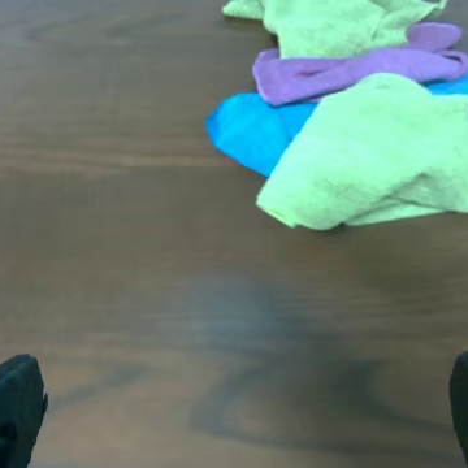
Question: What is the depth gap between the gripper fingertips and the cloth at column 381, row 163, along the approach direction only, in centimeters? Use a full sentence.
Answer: The fingertips would draw even with the cloth at column 381, row 163 after a forward move of 20.8 centimeters.

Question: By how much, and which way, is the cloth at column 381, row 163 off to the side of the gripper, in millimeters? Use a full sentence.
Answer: Seen from the wrist camera, the cloth at column 381, row 163 is offset from the fingertips by 94 millimeters to the right.

